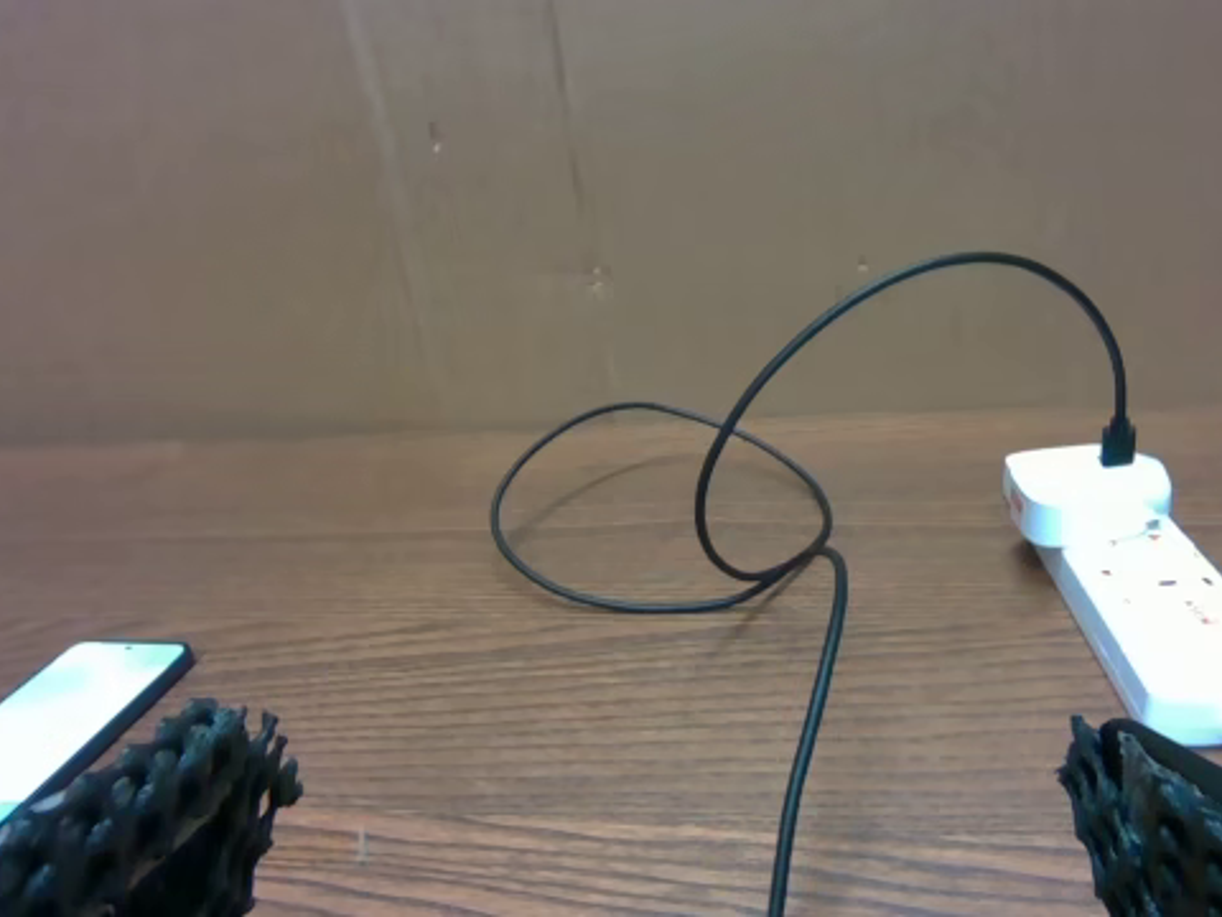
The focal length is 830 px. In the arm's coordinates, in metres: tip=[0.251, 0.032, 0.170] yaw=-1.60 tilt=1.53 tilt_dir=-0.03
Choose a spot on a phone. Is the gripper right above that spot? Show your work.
Phone: pixel (42, 737)
Spot straight below the gripper: below the picture
Error right in the picture: about -0.315 m
Error up in the picture: about 0.206 m
Picture right, in the arm's axes = (cos(yaw), sin(yaw)) = (cos(-1.60), sin(-1.60)) = (-0.029, -1.000)
Picture up, in the arm's axes = (-sin(yaw), cos(yaw)) = (1.000, -0.029)
Move = error right * picture right + error up * picture up = -0.315 * (-0.029, -1.000) + 0.206 * (1.000, -0.029) = (0.215, 0.309) m
New position = tip + move = (0.251, 0.032) + (0.215, 0.309) = (0.466, 0.341) m
Length of the move = sqrt(0.215^2 + 0.309^2) = 0.376 m
Lined up (within 0.02 m)? 0.376 >= 0.02, so no
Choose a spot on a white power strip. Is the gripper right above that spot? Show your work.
White power strip: pixel (1213, 683)
Spot straight below the gripper: below the picture
Error right in the picture: about 0.181 m
Error up in the picture: about 0.168 m
Picture right, in the arm's axes = (cos(yaw), sin(yaw)) = (cos(-1.60), sin(-1.60)) = (-0.029, -1.000)
Picture up, in the arm's axes = (-sin(yaw), cos(yaw)) = (1.000, -0.029)
Move = error right * picture right + error up * picture up = 0.181 * (-0.029, -1.000) + 0.168 * (1.000, -0.029) = (0.163, -0.186) m
New position = tip + move = (0.251, 0.032) + (0.163, -0.186) = (0.414, -0.154) m
Length of the move = sqrt(0.163^2 + (-0.186)^2) = 0.247 m
Lined up (within 0.02 m)? 0.247 >= 0.02, so no
